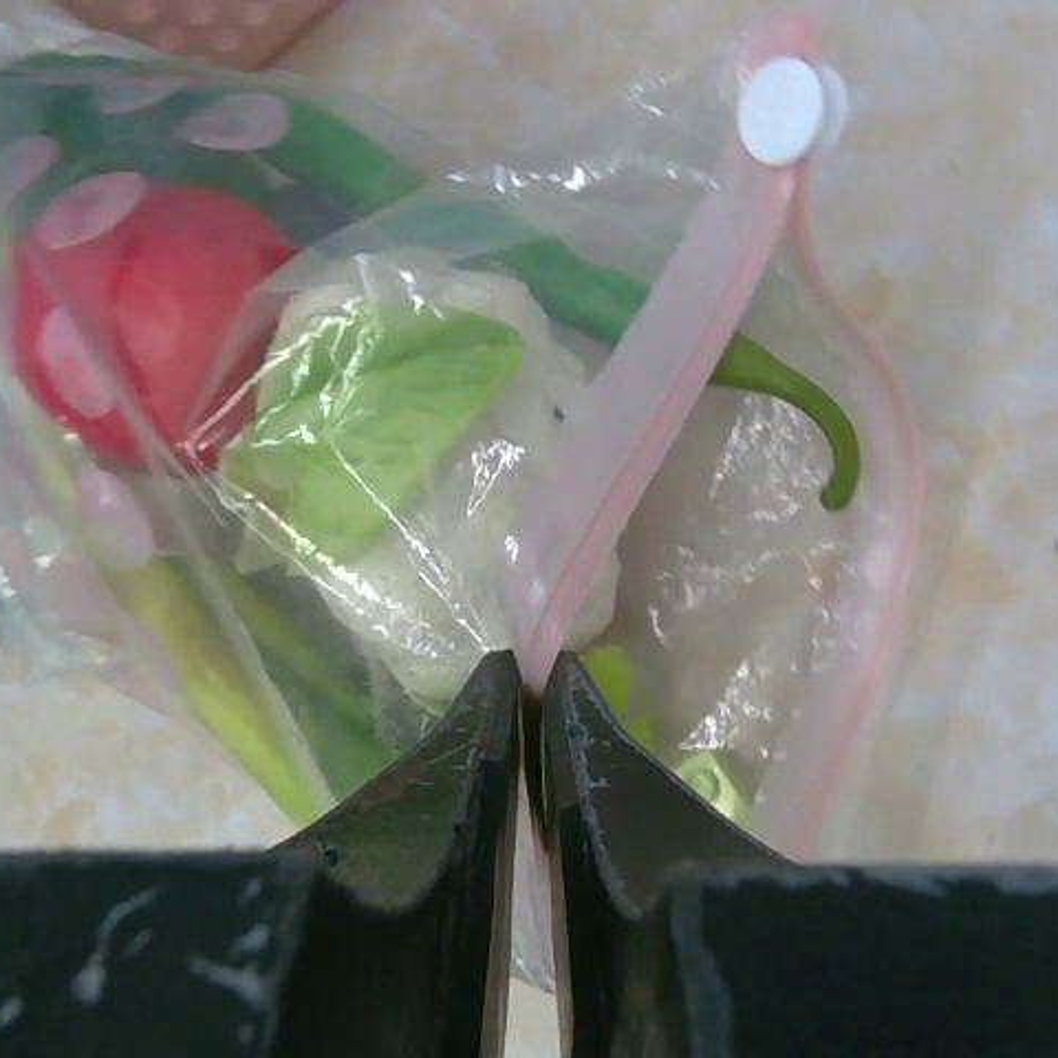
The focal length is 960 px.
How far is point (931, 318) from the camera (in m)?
0.271
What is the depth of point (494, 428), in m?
0.183
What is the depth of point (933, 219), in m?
0.277
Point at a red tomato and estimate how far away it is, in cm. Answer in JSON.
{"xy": [146, 254], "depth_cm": 23.3}
